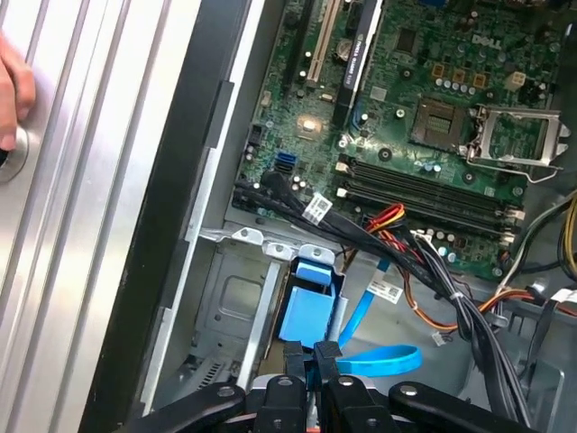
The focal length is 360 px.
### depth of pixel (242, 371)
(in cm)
Looks like 17.4 centimetres.

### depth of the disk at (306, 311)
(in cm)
Looks like 17.1 centimetres.

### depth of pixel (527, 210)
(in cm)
Looks like 31.5 centimetres.

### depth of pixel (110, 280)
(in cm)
Looks like 33.7 centimetres.

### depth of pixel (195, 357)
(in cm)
Looks like 32.2 centimetres.

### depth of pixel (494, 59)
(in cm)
Looks like 31.3 centimetres.

